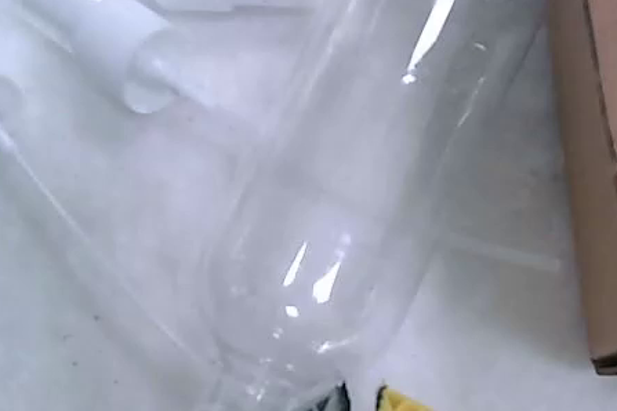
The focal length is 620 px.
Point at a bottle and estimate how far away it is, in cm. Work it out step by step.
Pixel: (316, 264)
Edges: (272, 146), (434, 232)
Size in the image = sqrt((434 - 272)^2 + (232 - 146)^2) = 183 px
Physical size: about 4.7 cm
Distance = focal length * physical size / size in the image = 620 * 4.7 / 183 = 15.9 cm
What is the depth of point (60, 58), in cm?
17.1
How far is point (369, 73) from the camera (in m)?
0.158
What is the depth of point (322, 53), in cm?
16.1
